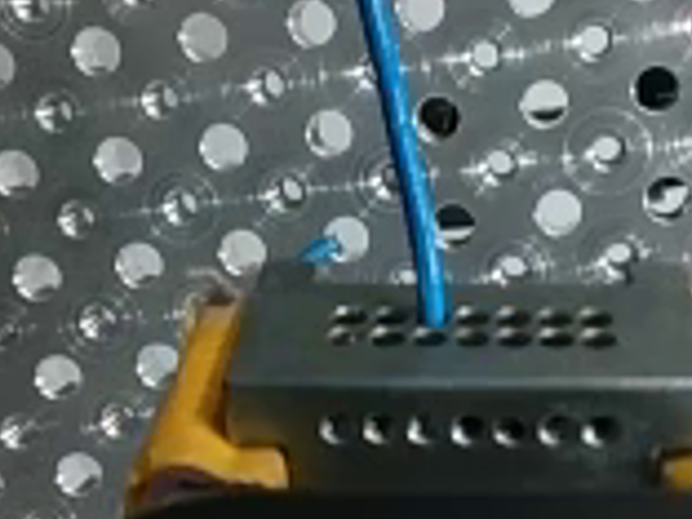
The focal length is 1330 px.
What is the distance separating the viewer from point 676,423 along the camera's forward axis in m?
0.113

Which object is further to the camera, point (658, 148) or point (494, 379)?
point (658, 148)

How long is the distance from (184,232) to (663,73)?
0.310ft

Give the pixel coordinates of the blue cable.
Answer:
(383, 15)

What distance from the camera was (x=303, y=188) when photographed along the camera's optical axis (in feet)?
0.833

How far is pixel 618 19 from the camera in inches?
9.35

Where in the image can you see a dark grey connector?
[463,361]

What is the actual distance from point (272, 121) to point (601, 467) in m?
0.147

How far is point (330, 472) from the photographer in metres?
0.119

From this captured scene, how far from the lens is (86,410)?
0.268m

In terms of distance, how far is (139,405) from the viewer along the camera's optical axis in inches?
10.50

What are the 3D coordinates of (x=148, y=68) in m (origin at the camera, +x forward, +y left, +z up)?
(0.252, 0.036, 0.035)

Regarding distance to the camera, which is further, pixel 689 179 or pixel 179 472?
pixel 689 179

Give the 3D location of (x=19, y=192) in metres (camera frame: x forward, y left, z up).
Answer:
(0.260, 0.061, 0.012)

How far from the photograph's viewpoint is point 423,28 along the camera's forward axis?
0.243m

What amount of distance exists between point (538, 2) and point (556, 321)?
0.424 feet

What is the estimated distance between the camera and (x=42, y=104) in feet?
0.843

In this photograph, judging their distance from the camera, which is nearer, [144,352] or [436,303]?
[436,303]
